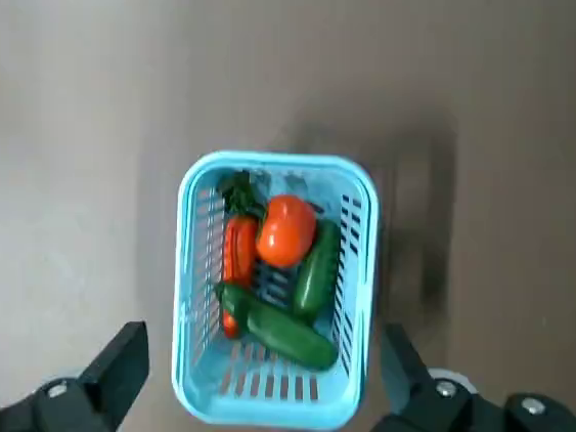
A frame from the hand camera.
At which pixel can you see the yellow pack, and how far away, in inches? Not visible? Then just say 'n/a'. n/a
Any green vegetable in view? yep
Point to the tomato, then give the depth in inches. Not visible? Then just say 'n/a'. (284, 231), 18in
Distance from the jaw tips to the shopping basket seen at (198, 350) along the approach axis, in inches? Roughly is fine. Not visible? Then just say 'n/a'. 11
